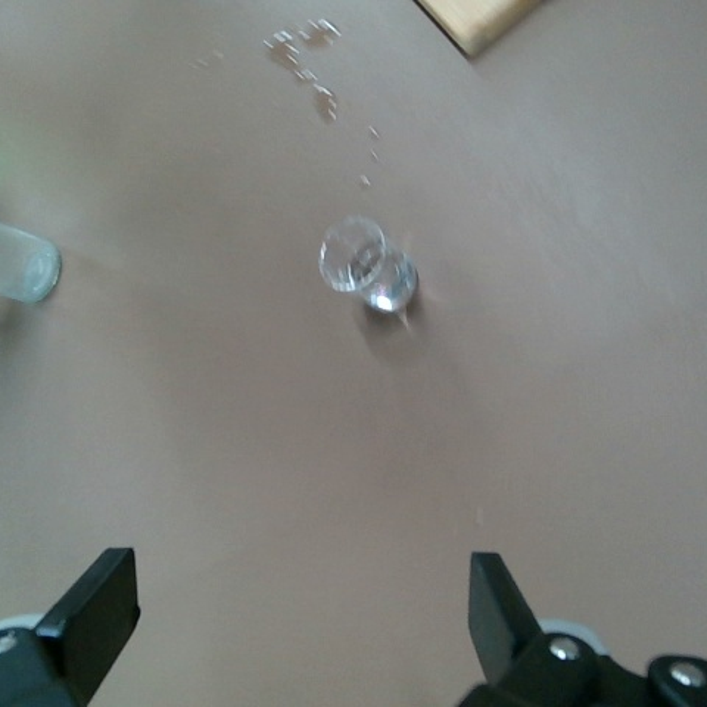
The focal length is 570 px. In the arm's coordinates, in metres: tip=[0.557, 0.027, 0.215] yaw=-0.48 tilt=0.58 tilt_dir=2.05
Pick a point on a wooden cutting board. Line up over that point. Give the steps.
Wooden cutting board: at (475, 22)
Where the gripper would land: (492, 513)
Error right in the image ≈ 0.014 m, after correcting for the viewing angle (in raw pixels, the point is left of the landing spot)
Error up in the image ≈ 0.339 m
Image right, in the arm's axes = (cos(yaw), sin(yaw)) = (cos(-0.48), sin(-0.48)) = (0.887, -0.462)
Image up, in the arm's axes = (-sin(yaw), cos(yaw)) = (0.462, 0.887)
Move = error right × image right + error up × image up = 0.014 × (0.887, -0.462) + 0.339 × (0.462, 0.887) = (0.169, 0.294) m
Goal = tip + move = (0.557, 0.027) + (0.169, 0.294) = (0.726, 0.321) m
Length of the move = √(0.169² + 0.294²) = 0.339 m
Lined up before the move (within 0.02 m)? 0.339 ≥ 0.02, so no
